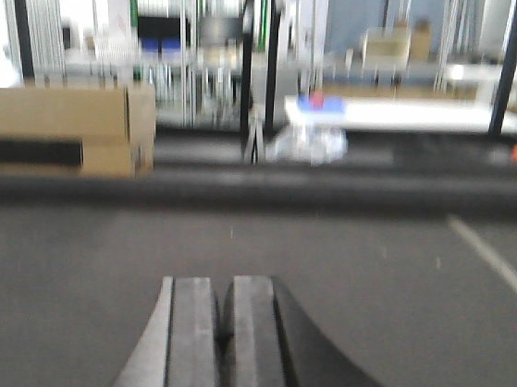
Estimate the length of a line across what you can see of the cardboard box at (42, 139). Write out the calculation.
Actual size ≈ 19.1 cm
Edge pixels: (42, 171), (43, 87)
Size in pixels = √((43 - 42)² + (171 - 87)²) = 84 px
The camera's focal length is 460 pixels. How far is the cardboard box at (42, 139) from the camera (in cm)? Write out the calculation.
Distance from the camera = focal length · actual size / size in pixels = 460 · 19.1 / 84 = 104.6 cm
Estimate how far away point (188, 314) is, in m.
0.094
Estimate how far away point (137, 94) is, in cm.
106.5
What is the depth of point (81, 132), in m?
1.040
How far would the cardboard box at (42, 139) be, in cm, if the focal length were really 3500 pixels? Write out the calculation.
Distance from the camera = focal length · actual size / size in pixels = 3500 · 19.1 / 84 = 795.8 cm
